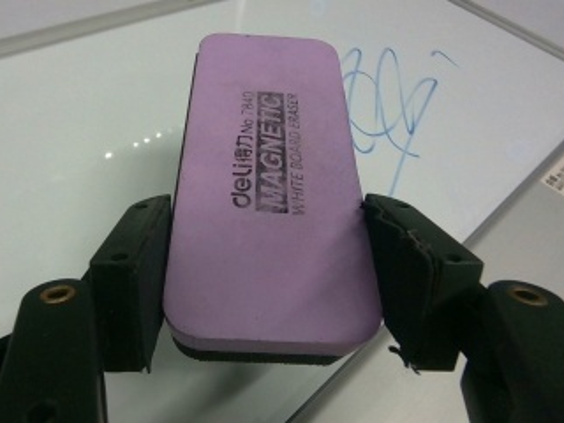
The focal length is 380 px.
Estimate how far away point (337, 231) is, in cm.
9.4
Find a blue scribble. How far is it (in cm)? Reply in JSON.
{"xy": [378, 92], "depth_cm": 24.5}
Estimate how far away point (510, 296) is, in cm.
6.4
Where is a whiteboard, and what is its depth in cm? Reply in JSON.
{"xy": [32, 138], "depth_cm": 18.6}
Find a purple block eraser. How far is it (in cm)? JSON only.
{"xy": [270, 293], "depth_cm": 8.5}
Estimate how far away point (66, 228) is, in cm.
16.0
